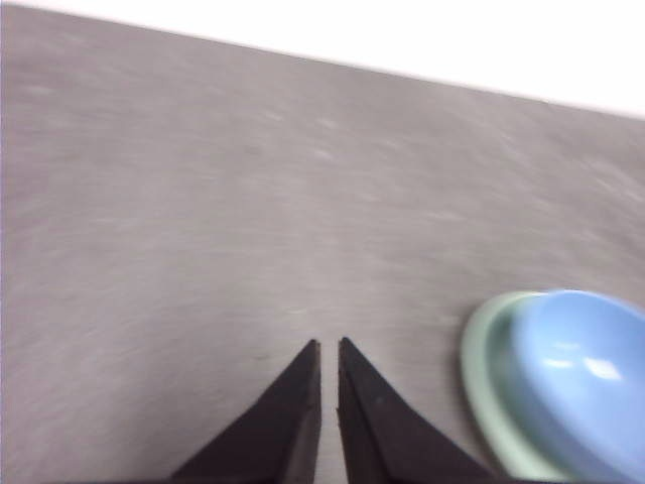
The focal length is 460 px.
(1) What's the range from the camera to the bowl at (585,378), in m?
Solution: 0.337
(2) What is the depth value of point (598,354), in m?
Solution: 0.337
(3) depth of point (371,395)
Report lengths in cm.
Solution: 9.0
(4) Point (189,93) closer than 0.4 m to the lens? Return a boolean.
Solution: False
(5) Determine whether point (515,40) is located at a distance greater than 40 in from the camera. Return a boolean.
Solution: False
